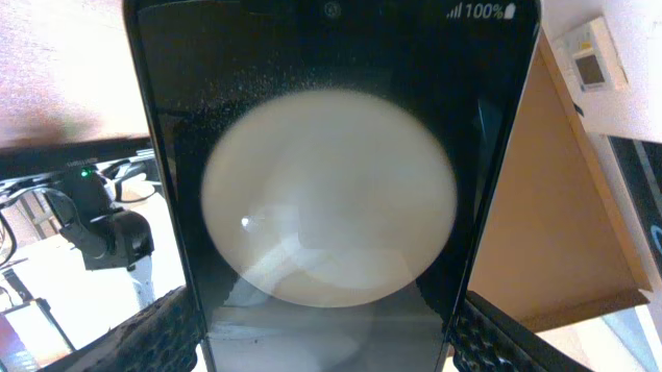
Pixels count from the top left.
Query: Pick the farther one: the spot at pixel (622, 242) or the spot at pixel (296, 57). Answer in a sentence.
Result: Comparing how far the spot at pixel (622, 242) and the spot at pixel (296, 57) are from the camera, the farther is the spot at pixel (622, 242).
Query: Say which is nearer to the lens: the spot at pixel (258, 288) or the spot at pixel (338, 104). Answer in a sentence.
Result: Weighing the spot at pixel (258, 288) against the spot at pixel (338, 104) for camera distance, the nearer is the spot at pixel (338, 104).
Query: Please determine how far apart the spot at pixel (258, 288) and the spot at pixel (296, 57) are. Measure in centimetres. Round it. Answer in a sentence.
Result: The distance of the spot at pixel (258, 288) from the spot at pixel (296, 57) is about 6 centimeters.
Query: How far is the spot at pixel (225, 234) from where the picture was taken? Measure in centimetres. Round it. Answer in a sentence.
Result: Along the camera's viewing axis, the spot at pixel (225, 234) is 8 centimeters out.
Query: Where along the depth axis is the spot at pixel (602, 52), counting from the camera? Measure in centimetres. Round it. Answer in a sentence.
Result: The photo places the spot at pixel (602, 52) at a depth of 55 centimeters.
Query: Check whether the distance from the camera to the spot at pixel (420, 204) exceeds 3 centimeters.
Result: Yes.
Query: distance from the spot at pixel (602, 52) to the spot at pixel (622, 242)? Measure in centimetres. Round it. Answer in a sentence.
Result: The spot at pixel (622, 242) lies at a distance from the spot at pixel (602, 52) of about 50 centimeters.
